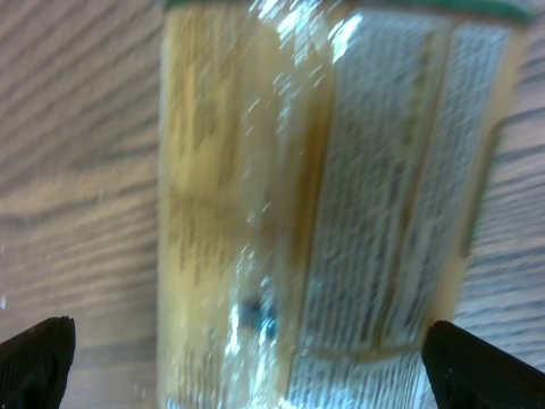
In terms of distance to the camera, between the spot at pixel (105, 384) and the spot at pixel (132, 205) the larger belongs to the spot at pixel (105, 384).
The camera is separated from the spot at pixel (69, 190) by 134 mm.
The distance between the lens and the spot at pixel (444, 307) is 114 mm.
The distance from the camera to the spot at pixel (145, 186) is 128 mm.
